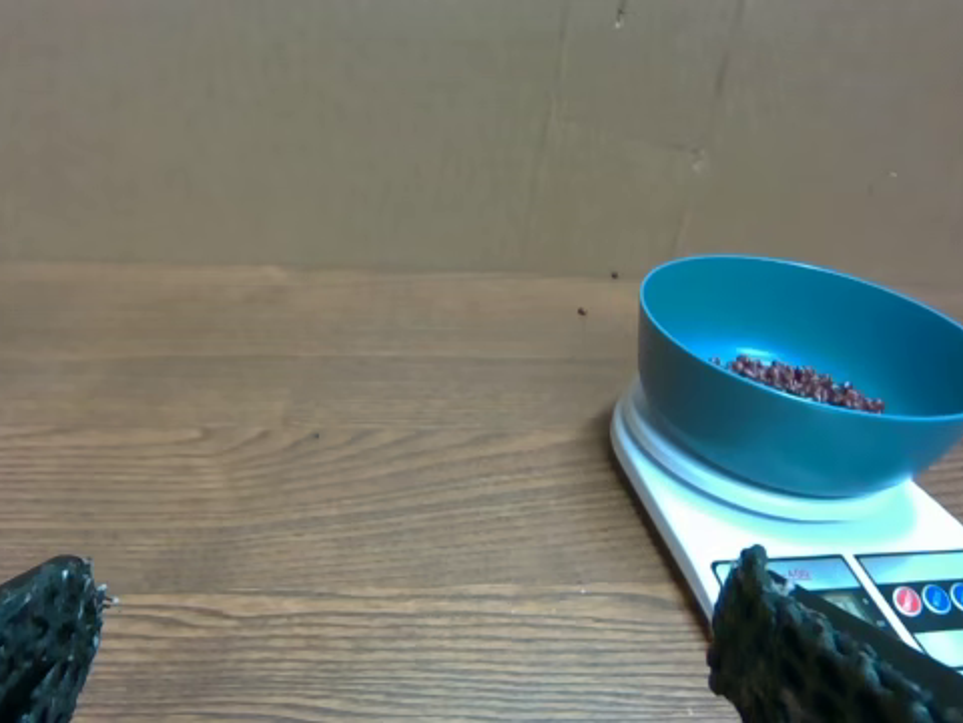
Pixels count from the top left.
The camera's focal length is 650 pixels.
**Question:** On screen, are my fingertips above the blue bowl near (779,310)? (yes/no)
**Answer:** no

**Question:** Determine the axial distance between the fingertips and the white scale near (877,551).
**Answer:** 0.166 m

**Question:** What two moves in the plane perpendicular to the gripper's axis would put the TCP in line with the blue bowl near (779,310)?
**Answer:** 0.224 m right; 0.075 m down

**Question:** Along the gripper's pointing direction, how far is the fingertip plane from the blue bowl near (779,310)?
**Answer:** 0.305 m

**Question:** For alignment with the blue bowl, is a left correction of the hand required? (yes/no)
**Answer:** no

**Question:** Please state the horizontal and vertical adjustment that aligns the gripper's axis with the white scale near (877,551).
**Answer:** 0.219 m right; 0.143 m down

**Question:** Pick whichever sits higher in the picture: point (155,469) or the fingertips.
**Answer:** point (155,469)

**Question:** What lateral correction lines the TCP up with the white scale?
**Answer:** 0.219 m right

